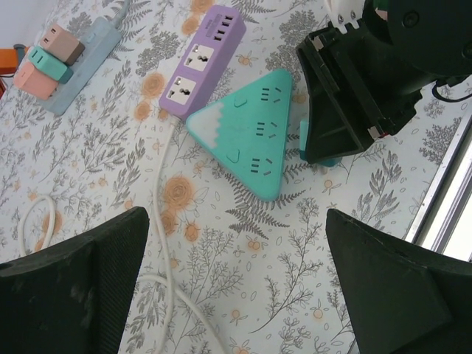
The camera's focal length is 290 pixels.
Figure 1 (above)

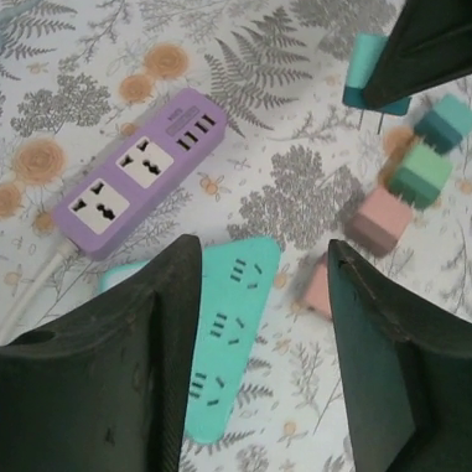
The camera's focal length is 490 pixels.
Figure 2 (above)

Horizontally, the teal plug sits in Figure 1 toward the left.
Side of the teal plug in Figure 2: right.
